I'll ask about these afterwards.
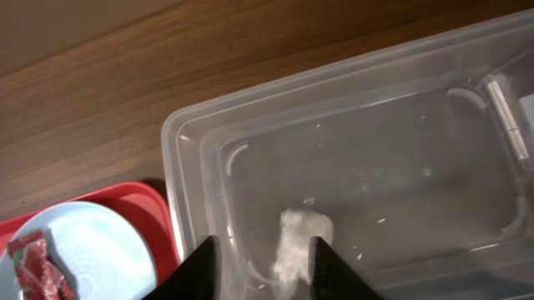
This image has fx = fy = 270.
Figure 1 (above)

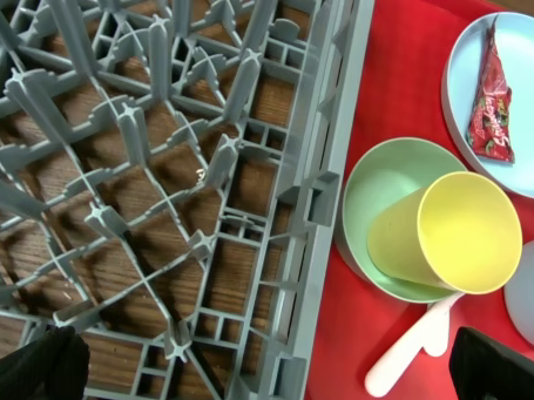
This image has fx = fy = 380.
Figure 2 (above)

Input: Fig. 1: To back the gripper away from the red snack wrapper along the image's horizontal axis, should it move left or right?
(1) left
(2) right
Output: 2
